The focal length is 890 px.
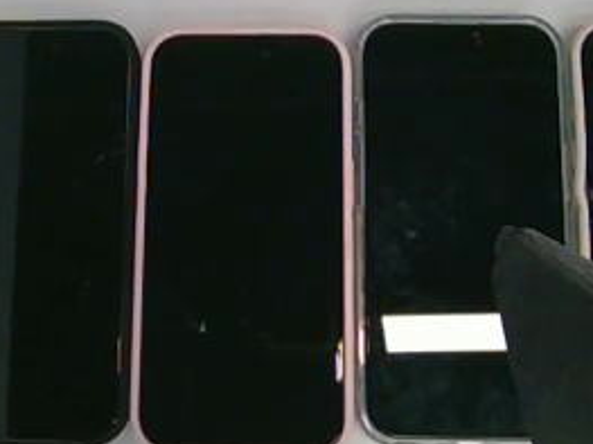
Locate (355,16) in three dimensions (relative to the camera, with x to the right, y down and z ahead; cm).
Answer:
(2.2, -7.7, 33.0)

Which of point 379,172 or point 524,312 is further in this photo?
point 379,172

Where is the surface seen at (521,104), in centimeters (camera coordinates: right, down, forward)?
(8.0, -4.2, 32.0)

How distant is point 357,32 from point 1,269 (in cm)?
15.6

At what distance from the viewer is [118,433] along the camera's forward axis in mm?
310

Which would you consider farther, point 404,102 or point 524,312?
point 404,102

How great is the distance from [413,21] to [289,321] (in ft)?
0.386

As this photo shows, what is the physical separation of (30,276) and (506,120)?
17.7 cm

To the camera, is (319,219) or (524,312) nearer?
(524,312)

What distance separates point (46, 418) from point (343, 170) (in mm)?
134

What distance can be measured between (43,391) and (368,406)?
0.365ft

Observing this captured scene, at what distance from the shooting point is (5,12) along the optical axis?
0.327m

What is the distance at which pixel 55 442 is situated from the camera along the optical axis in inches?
11.95

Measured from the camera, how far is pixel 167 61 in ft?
1.043

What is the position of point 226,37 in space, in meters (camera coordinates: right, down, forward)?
(-0.026, -0.068, 0.320)

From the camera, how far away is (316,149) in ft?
1.036

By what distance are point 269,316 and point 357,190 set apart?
0.054 m

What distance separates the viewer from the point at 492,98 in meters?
0.320

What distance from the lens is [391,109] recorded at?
12.55 inches

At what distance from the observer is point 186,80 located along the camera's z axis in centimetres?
31.7

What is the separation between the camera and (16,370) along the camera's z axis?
12.01 inches
